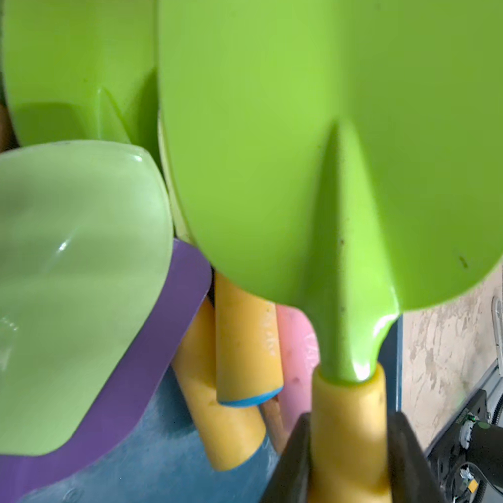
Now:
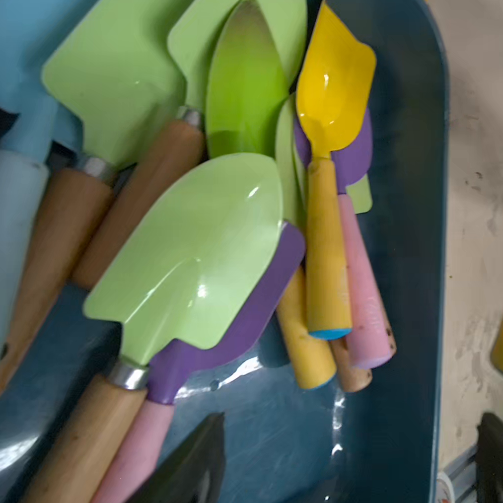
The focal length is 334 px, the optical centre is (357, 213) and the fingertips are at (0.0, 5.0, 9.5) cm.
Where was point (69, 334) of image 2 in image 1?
out of view
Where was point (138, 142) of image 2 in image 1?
out of view
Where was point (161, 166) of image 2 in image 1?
out of view
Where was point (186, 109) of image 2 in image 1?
out of view
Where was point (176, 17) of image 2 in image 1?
out of view
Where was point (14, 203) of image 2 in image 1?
out of view
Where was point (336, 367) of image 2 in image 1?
[266, 428]
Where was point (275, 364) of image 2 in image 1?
[179, 432]
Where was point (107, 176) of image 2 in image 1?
out of view
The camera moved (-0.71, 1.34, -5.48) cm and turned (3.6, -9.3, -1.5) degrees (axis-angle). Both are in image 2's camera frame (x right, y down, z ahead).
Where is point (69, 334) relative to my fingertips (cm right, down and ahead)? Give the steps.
In image 1: out of view, so can't triangulate
Estimated depth ~ 14.5 cm
Right of the camera ~ -12.5 cm
Down from the camera ~ 5.0 cm
From the fingertips = (right, down, depth) - fingertips = (-12.5, 5.0, 14.5) - (0.0, 5.0, 9.5) = (-12.5, 0.0, 5.0) cm
Would the fingertips close on that exact spot? no
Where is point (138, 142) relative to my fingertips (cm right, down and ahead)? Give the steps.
In image 1: out of view, so can't triangulate
Estimated depth ~ 15.4 cm
Right of the camera ~ -10.1 cm
Down from the camera ~ -3.1 cm
From the fingertips = (right, down, depth) - fingertips = (-10.1, -3.1, 15.4) - (0.0, 5.0, 9.5) = (-10.1, -8.1, 5.9) cm
Would the fingertips close on that exact spot? no
